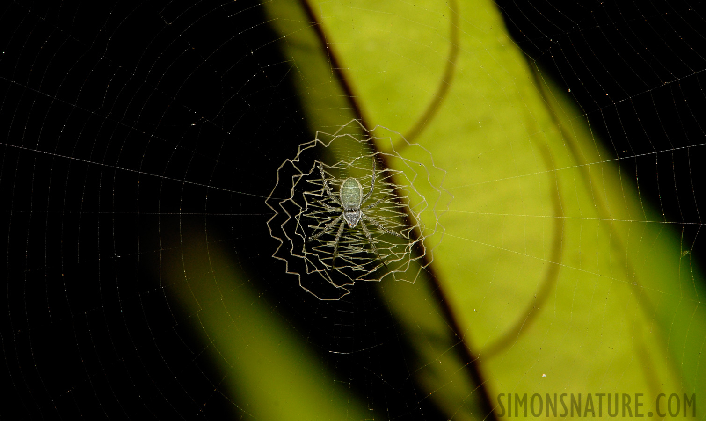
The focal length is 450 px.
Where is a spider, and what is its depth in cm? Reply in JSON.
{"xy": [351, 212], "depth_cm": 5.0}
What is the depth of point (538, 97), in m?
0.046
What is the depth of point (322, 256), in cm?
5.0
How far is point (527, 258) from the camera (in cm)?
4.7
